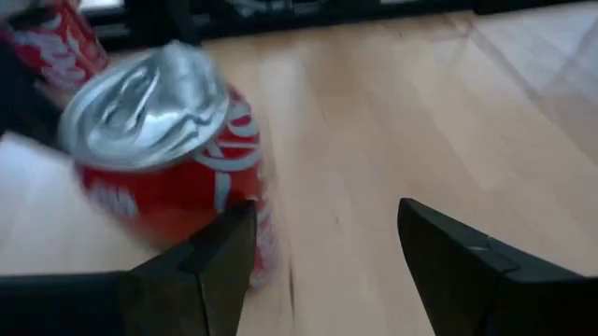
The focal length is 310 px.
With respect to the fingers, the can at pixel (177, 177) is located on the left.
